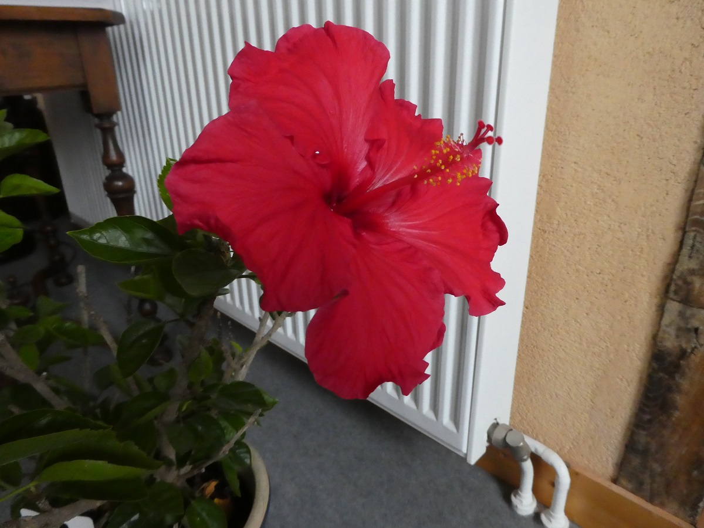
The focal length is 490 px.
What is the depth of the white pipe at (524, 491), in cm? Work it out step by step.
Endpoints: (519, 462), (525, 516)
Real size ≈ 7.3 cm
Size in the image = √((525 − 519)² + (516 − 462)²) = 54 px
Distance = focal length × real size / size in the image = 490 × 7.3 / 54 = 66.2 cm
